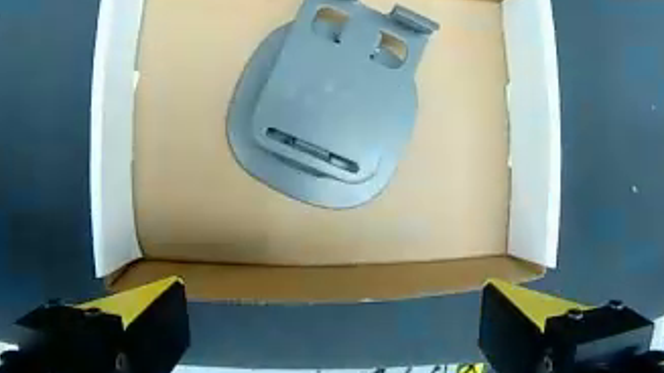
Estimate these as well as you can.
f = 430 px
The estimated width of the dark grey metal phone stand is 80 mm.
